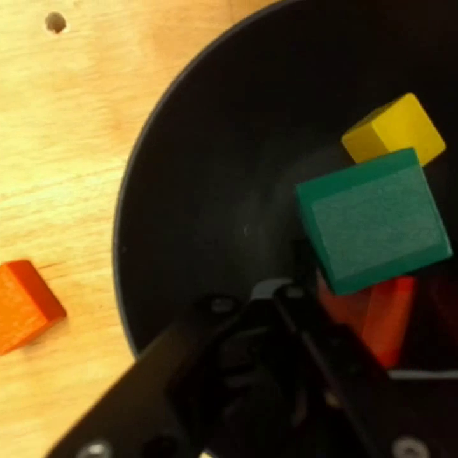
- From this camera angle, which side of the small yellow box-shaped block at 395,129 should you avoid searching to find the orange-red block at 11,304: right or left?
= right
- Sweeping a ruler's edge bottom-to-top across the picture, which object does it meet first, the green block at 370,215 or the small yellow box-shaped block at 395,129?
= the green block
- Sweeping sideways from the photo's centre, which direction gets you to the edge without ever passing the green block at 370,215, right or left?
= left
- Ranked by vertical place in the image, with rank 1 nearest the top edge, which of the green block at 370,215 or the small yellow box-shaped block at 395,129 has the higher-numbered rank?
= the green block
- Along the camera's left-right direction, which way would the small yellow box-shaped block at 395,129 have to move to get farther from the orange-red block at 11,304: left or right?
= right
